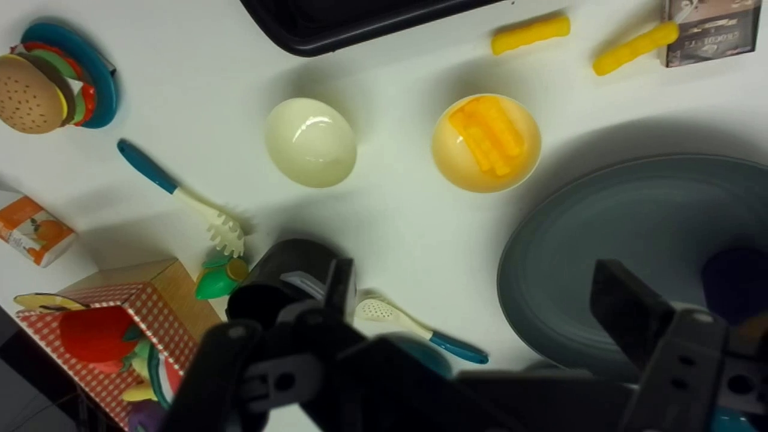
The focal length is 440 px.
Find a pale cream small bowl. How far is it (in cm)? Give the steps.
Pixel: (311, 147)
Edges: (265, 143), (356, 143)
Apparent size = 356 − 265 = 91 px
Physical size ≈ 8.0 cm
Distance from the camera = focal length × physical size ÷ apparent size = 440 × 8.0 ÷ 91 = 38.7 cm
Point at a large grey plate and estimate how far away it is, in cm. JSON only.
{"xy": [570, 240], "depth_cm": 39.6}
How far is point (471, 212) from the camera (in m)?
0.406
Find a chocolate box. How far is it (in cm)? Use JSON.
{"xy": [711, 36], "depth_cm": 27.7}
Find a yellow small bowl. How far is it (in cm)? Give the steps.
Pixel: (447, 165)
Edges: (431, 143), (540, 143)
Apparent size = 540 − 431 = 109 px
Physical size ≈ 8.1 cm
Distance from the camera = focal length × physical size ÷ apparent size = 440 × 8.1 ÷ 109 = 32.7 cm
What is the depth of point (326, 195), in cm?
43.2
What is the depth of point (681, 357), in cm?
9.2
